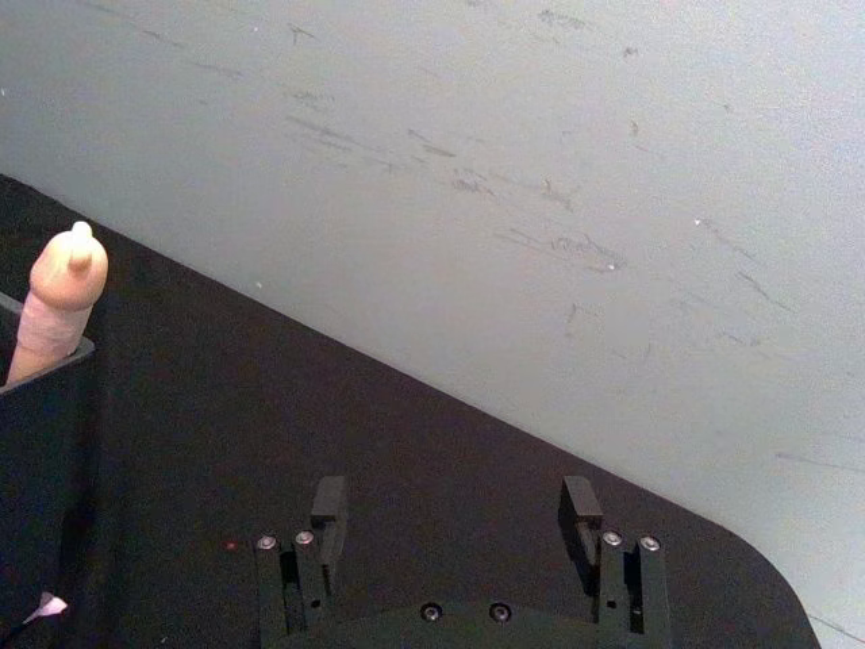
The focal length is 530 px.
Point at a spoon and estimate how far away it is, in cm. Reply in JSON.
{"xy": [62, 306], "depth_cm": 14.1}
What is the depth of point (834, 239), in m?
0.340
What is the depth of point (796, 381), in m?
0.378
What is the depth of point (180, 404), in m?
0.328
